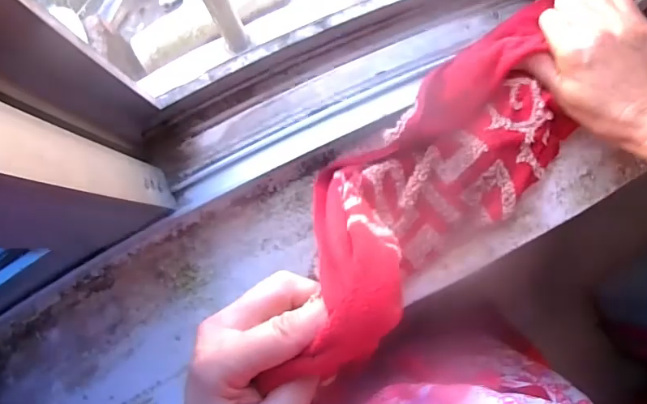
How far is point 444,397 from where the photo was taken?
29.5cm

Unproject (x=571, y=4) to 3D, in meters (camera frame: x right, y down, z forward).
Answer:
(0.171, -0.145, 0.306)

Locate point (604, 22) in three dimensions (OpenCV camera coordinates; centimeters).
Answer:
(18.5, -12.6, 28.5)

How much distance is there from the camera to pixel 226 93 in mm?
353

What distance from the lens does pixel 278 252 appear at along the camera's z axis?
369 mm

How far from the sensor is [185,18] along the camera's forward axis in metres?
1.650

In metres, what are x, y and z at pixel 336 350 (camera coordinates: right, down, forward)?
(0.004, 0.064, 0.213)

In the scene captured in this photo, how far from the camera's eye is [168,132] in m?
0.367

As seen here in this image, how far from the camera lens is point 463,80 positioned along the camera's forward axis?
325mm

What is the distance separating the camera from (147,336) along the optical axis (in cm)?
37.4

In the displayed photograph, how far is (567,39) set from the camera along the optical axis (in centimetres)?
29.6

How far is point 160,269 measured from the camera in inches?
14.53
